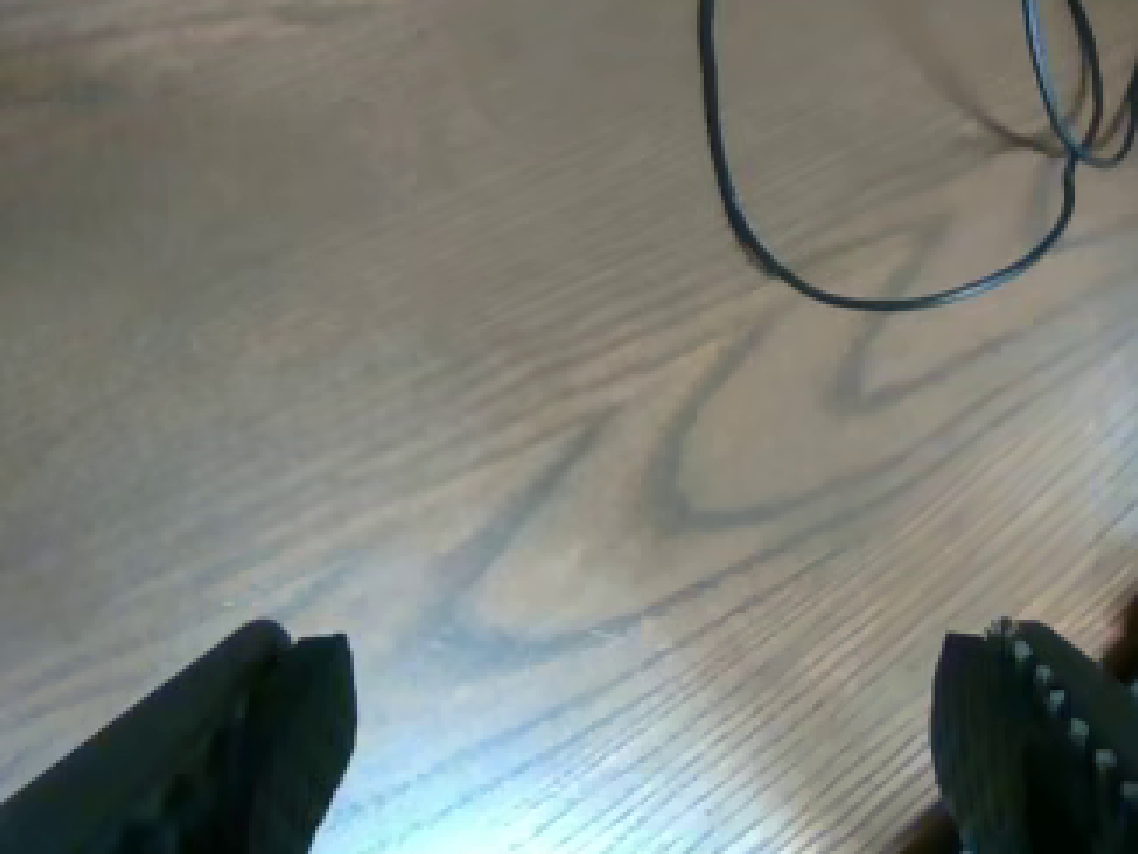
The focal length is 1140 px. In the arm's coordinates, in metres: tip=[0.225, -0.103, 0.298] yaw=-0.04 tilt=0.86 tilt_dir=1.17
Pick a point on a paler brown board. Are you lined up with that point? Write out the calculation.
Paler brown board: at (138, 295)
Going straight down, the gripper lands at: (274, 673)
Error right in the picture ≈ -0.058 m
Error up in the picture ≈ 0.120 m
Picture right, in the arm's axes = (cos(yaw), sin(yaw)) = (cos(-0.04), sin(-0.04)) = (0.999, -0.040)
Picture up, in the arm's axes = (-sin(yaw), cos(yaw)) = (0.040, 0.999)
Move = error right * picture right + error up * picture up = -0.058 * (0.999, -0.040) + 0.120 * (0.040, 0.999) = (-0.053, 0.122) m
Target = tip + move = (0.225, -0.103) + (-0.053, 0.122) = (0.172, 0.019) m
Length of the move = sqrt((-0.053)^2 + 0.122^2) = 0.133 m
Lined up (within 0.02 m)? 0.133 >= 0.02, so no
